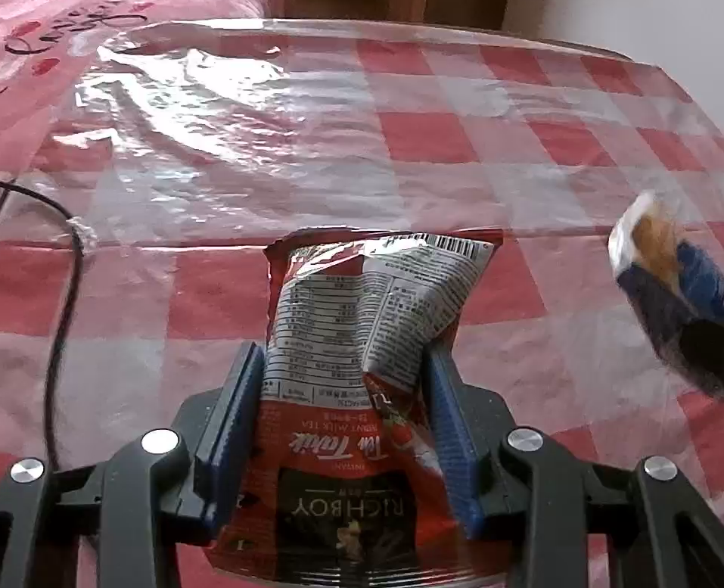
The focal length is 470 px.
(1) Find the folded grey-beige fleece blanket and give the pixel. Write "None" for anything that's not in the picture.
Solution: None
